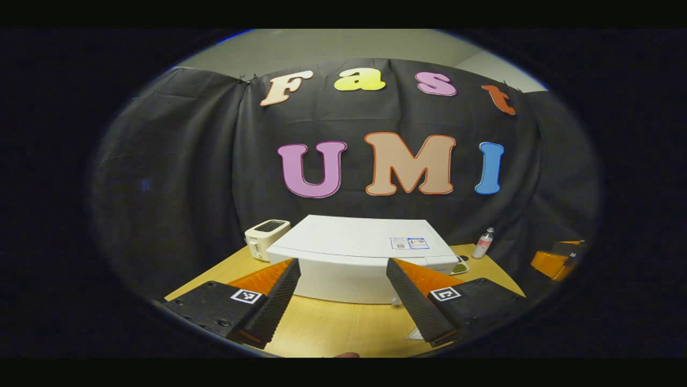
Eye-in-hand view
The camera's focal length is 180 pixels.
the shut white microwave oven located at (365, 258) compared to point (422, 214), nearer: The shut white microwave oven located at (365, 258)
estimated 3D distance, point (363, 211) to the shut white microwave oven located at (365, 258): 14.5 in
spatial distance point (346, 137) to point (362, 184): 8.6 in
point (480, 174) / point (487, 206) distance: 6.8 in
point (480, 174) distance from lens: 21.5 in
distance between point (422, 214) and point (466, 108): 21.5 in
point (487, 206) distance to camera: 22.4 in
point (362, 184) camera distance: 25.7 in
